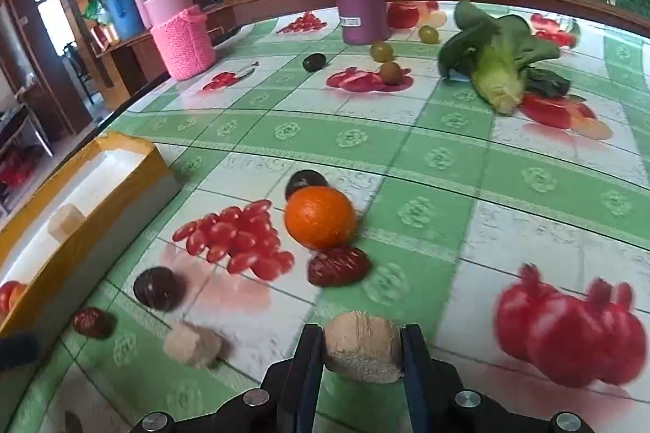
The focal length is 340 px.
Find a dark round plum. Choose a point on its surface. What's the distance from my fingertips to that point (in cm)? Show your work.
Where the fingertips would meet: at (360, 339), depth ≈ 12.9 cm
Dark round plum: at (303, 178), depth ≈ 18.9 cm
Ahead = object depth - fingertip depth = 18.9 - 12.9 = 6.0 cm
Right of the fingertips ≈ -3.2 cm
Down from the fingertips ≈ -7.5 cm
Total distance = √(ahead² + right² + down²) = √(6.0² + (-3.2)² + (-7.5)²) = 10.1 cm
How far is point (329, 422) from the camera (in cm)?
12.7
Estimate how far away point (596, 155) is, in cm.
20.2
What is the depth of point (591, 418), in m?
0.106
